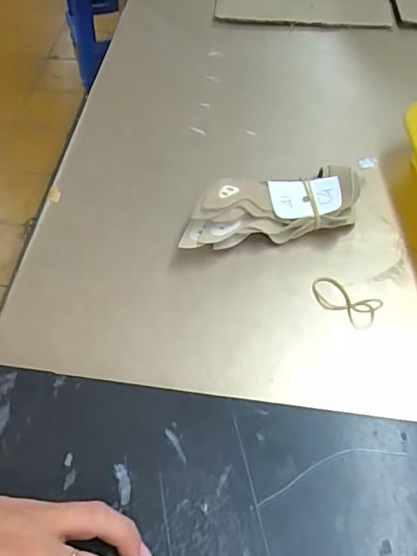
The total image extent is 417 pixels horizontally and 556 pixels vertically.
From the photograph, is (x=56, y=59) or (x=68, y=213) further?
(x=56, y=59)

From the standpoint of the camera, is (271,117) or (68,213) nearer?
(68,213)

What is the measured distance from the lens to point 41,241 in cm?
40.3

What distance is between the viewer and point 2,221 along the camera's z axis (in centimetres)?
135.5

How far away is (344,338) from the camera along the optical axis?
0.356m

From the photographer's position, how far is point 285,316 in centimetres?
36.4

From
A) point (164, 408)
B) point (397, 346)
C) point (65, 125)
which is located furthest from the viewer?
point (65, 125)

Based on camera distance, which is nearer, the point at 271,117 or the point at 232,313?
the point at 232,313

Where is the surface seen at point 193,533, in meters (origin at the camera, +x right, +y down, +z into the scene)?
(-0.008, 0.129, 0.264)

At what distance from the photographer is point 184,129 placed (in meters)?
0.485

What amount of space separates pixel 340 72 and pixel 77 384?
1.358 ft

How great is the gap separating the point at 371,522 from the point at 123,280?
0.223 m

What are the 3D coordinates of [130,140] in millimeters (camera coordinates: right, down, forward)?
(-76, -134, 485)

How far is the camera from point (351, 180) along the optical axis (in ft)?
1.283

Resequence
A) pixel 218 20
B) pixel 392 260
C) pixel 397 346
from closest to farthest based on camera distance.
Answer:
1. pixel 397 346
2. pixel 392 260
3. pixel 218 20

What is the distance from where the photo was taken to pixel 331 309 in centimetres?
36.7

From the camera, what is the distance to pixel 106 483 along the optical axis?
0.276m

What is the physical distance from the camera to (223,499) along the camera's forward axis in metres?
0.273

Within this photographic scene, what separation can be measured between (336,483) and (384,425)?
44mm

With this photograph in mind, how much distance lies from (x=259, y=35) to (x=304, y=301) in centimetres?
36.1

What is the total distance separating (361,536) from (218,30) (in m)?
0.527

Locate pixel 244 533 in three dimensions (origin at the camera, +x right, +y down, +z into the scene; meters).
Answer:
(0.018, 0.129, 0.264)

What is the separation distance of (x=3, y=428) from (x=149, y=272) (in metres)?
0.151
